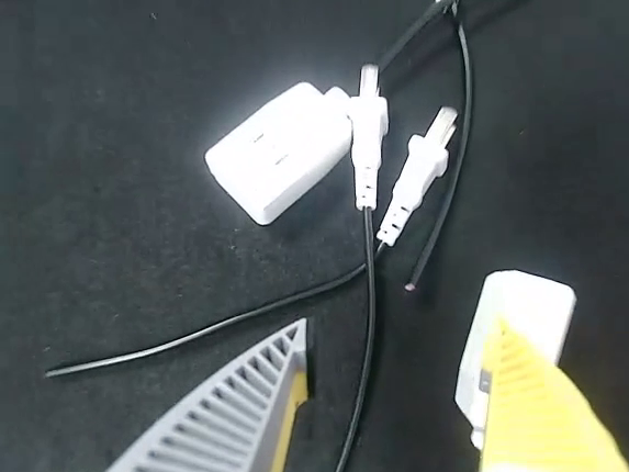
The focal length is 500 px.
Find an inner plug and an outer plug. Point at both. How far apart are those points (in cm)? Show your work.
Inner plug: at (367, 110), depth ≈ 18.1 cm
Outer plug: at (423, 170), depth ≈ 17.8 cm
Offset across the image ≈ 3.0 cm
Depth offset = 18.1 − 17.8 = 0.3 cm
Total distance = √(offset across the image² + depth offset²) = √(3.0² + 0.3²) = 3.0 cm
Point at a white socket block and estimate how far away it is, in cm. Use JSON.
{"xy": [279, 149], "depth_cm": 17.7}
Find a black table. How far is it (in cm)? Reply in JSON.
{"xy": [133, 263], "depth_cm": 18.4}
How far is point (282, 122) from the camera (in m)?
0.178
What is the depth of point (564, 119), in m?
0.202
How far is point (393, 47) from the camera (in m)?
0.211
